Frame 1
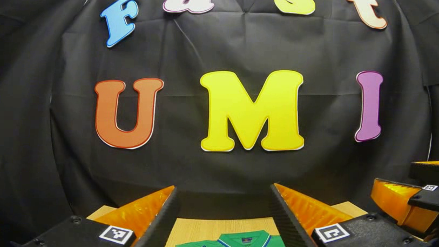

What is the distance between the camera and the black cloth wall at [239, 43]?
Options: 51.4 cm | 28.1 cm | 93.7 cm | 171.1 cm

51.4 cm

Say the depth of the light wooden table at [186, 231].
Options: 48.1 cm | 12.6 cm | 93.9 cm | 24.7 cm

48.1 cm

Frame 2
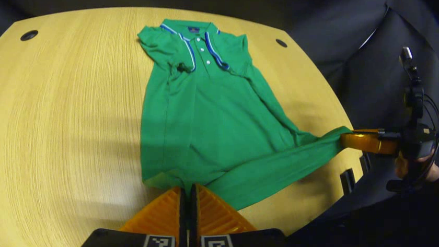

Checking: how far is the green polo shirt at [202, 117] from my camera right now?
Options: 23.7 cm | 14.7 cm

23.7 cm

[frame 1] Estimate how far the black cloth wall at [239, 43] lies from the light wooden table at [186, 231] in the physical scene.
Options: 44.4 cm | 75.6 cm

75.6 cm

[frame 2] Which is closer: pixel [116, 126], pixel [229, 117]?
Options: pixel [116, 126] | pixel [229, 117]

pixel [116, 126]

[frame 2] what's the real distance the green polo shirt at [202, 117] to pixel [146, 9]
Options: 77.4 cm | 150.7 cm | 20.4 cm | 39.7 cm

39.7 cm

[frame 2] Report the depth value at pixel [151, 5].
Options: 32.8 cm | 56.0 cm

32.8 cm

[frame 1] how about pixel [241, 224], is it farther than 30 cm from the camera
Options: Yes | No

Yes

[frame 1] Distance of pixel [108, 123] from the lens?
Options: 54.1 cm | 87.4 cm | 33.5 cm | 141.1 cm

54.1 cm

